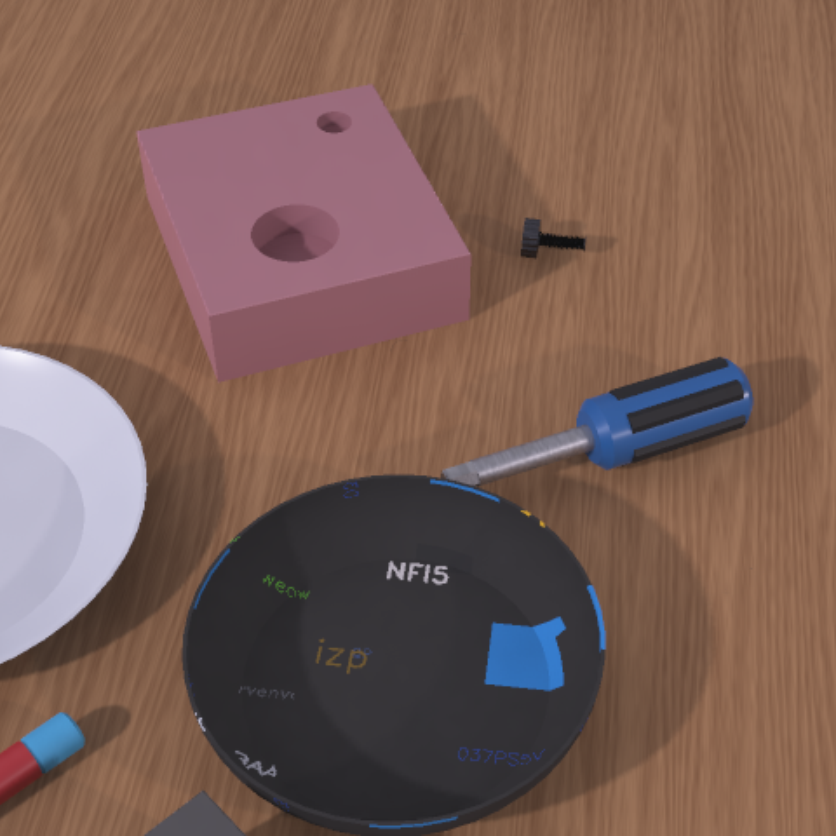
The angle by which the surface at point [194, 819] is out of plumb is 90 deg.
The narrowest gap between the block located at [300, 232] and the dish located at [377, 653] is 7.8cm.
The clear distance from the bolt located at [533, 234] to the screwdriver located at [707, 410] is 7.5cm.
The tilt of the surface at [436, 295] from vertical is 0 deg.
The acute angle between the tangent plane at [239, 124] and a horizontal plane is 0 deg.
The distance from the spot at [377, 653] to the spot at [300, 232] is 17.2cm.
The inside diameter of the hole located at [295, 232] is 3.0cm.
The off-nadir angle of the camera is 43 deg.
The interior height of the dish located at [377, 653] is 2.3cm.
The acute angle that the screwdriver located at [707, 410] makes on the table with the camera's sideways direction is 22 deg.
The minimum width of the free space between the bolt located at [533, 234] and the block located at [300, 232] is 2.8cm.
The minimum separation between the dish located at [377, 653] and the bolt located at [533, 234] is 13.0cm.
